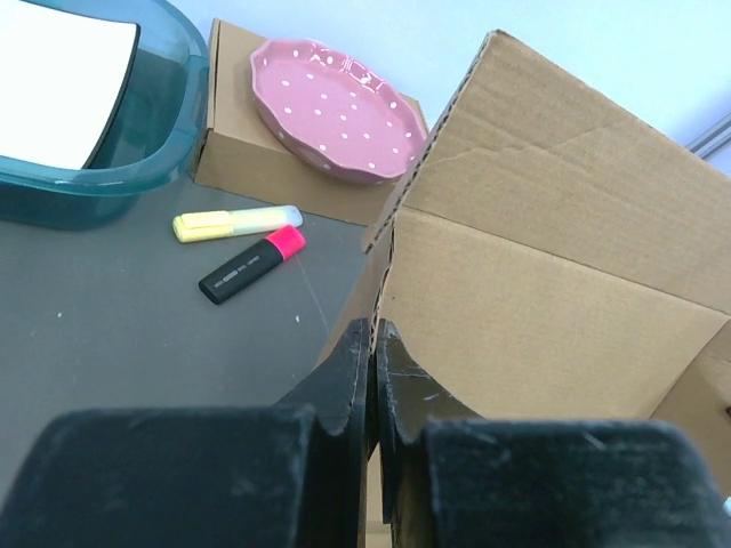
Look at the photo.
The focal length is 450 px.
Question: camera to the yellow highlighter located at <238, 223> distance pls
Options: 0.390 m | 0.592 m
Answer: 0.390 m

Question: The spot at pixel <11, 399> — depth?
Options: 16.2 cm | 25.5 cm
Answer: 25.5 cm

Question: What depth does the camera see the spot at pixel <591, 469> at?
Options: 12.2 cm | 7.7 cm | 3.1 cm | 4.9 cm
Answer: 3.1 cm

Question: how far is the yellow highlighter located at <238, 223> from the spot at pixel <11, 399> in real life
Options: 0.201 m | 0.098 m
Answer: 0.201 m

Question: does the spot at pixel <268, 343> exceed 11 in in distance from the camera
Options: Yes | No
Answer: Yes

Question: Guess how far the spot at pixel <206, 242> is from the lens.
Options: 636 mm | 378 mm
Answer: 378 mm

